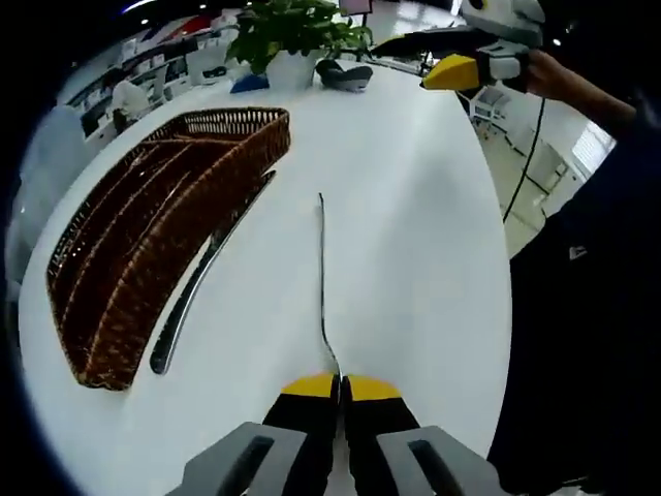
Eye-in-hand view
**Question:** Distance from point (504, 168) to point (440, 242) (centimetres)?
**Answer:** About 249.6 cm.

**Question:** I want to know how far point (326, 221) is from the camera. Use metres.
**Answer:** About 0.189 m.

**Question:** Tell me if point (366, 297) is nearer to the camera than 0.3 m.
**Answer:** Yes.

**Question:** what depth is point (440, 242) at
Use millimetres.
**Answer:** About 192 mm.

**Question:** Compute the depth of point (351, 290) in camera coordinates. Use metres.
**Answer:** About 0.158 m.

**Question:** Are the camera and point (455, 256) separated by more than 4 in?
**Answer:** Yes.

